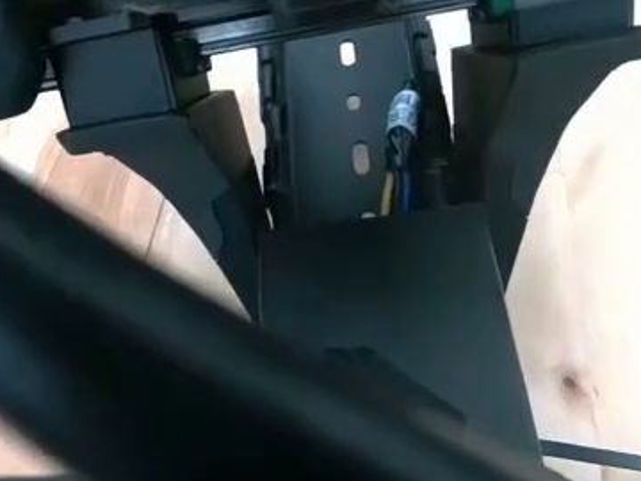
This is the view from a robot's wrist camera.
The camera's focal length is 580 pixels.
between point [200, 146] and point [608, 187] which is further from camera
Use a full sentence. Between point [608, 187] and point [200, 146], the one that lies farther from the camera is point [608, 187].
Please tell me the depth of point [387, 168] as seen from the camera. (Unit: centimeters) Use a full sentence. Point [387, 168] sits 13 centimeters from the camera.
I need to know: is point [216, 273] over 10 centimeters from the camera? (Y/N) Y
